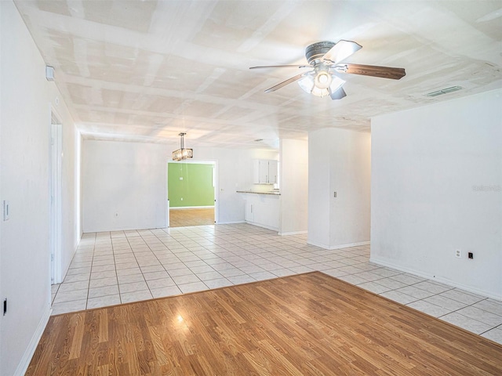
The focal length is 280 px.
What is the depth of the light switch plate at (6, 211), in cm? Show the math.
Edges: (6, 200), (6, 220)
Physical span ≈ 11.7 cm
Span in the image = 220 − 200 = 20 px
Distance = focal length × physical span ÷ span in the image = 280 × 11.7 ÷ 20 = 163.8 cm
